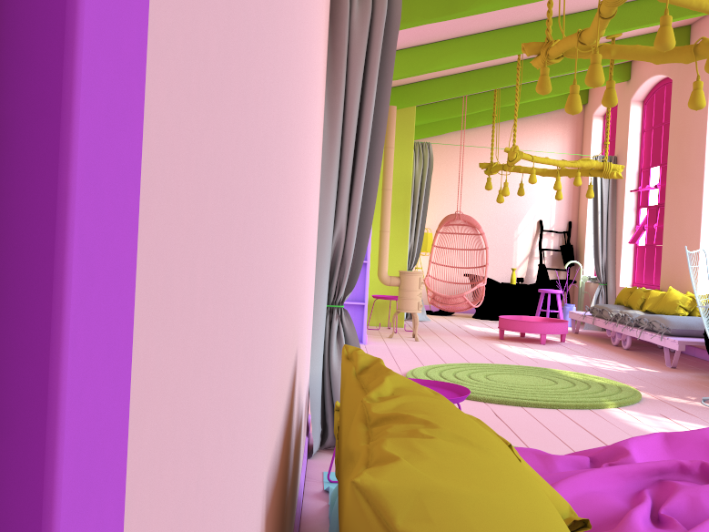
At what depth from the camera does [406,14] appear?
20.2 ft

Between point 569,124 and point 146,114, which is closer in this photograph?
point 146,114

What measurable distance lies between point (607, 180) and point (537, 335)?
3.07m

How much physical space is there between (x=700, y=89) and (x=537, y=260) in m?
9.80

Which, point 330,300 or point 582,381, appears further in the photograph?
point 582,381

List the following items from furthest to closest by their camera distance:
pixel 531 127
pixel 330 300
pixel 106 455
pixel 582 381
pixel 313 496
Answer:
pixel 531 127 > pixel 582 381 > pixel 330 300 > pixel 313 496 > pixel 106 455

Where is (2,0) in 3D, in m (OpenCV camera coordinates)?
(-0.09, -0.07, 0.21)

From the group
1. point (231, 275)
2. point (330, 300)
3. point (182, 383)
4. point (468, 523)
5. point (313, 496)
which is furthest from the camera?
point (330, 300)

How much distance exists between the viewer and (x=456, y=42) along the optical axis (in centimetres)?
819

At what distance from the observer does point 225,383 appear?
623 millimetres

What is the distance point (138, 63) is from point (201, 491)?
0.33 m

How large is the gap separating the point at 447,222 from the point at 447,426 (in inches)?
372

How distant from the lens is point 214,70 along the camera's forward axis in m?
0.49

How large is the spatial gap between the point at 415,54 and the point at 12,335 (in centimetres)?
829

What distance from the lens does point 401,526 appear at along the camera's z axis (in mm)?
1193

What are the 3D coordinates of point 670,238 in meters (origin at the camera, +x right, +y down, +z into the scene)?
(4.11, -0.36, 10.60)

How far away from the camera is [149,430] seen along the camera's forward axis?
1.17 ft

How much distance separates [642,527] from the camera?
6.87ft

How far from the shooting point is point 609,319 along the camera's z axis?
1033cm

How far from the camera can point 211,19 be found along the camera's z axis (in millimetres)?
466

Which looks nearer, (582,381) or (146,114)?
(146,114)

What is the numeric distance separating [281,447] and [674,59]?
4.36 meters

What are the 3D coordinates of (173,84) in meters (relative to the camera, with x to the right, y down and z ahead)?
(-0.08, -0.08, 0.37)
